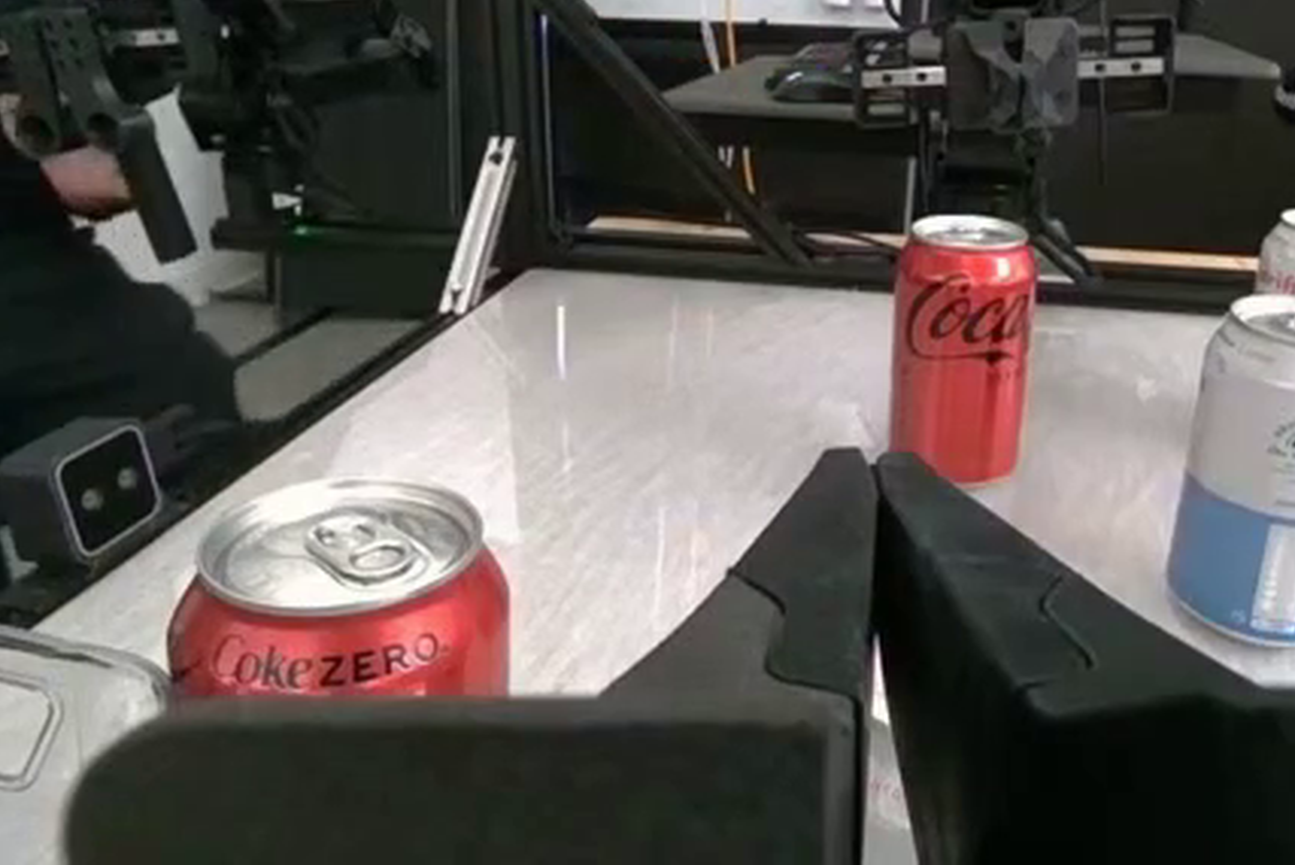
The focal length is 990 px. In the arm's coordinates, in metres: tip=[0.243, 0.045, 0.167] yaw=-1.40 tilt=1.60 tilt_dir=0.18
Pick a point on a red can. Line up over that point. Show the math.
Red can: at (965, 277)
Spot straight below the gripper: below the picture
Gap right in the picture ≈ 0.066 m
Gap up in the picture ≈ 0.297 m
Picture right, in the arm's axes = (cos(yaw), sin(yaw)) = (cos(-1.40), sin(-1.40)) = (0.170, -0.985)
Picture up, in the arm's axes = (-sin(yaw), cos(yaw)) = (0.985, 0.170)
Move = gap right · picture right + gap up · picture up = 0.066 · (0.170, -0.985) + 0.297 · (0.985, 0.170) = (0.304, -0.015) m
Goal = tip + move = (0.243, 0.045) + (0.304, -0.015) = (0.547, 0.030) m
Distance to move = √(0.304² + (-0.015)²) = 0.304 m
Lined up already (within 0.02 m)? 0.304 ≥ 0.02, so no
